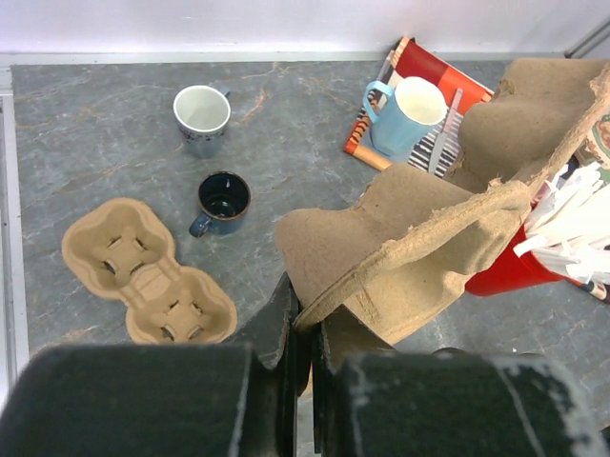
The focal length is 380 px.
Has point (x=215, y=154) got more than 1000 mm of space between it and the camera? no
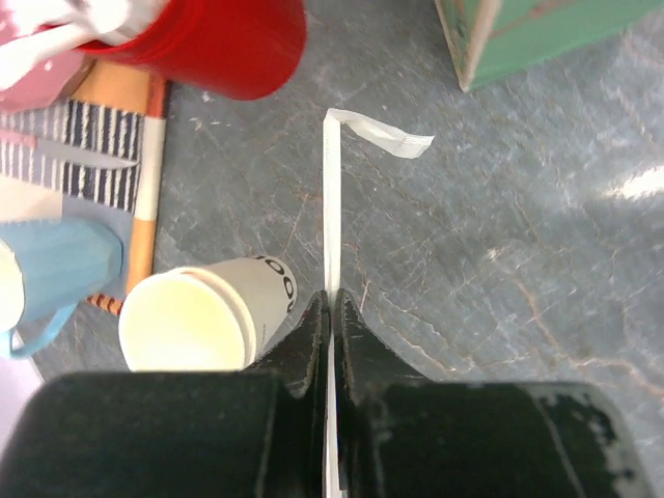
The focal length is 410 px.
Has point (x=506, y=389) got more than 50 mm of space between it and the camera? no
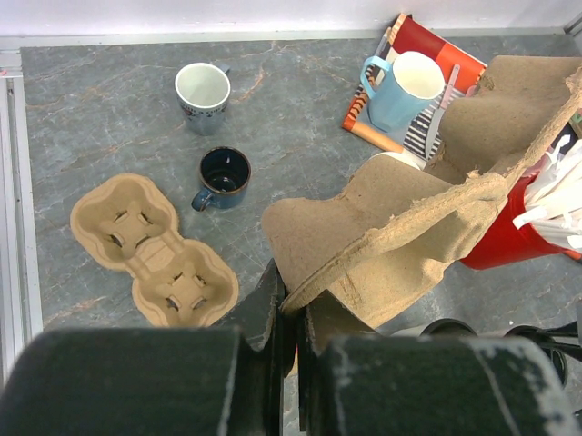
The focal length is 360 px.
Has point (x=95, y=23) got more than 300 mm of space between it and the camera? yes
